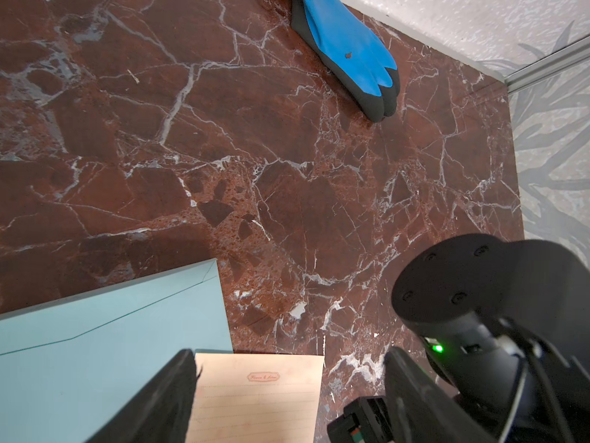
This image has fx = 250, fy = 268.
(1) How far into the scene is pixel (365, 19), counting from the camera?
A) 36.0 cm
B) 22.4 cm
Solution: A
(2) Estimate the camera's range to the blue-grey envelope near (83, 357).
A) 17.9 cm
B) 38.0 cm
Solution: A
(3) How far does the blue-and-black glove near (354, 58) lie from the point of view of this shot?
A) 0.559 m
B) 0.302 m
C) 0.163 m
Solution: B
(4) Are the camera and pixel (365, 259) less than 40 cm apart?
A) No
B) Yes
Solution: B
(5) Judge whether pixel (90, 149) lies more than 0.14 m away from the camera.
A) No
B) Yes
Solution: B
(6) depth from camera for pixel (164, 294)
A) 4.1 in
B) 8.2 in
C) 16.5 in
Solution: B
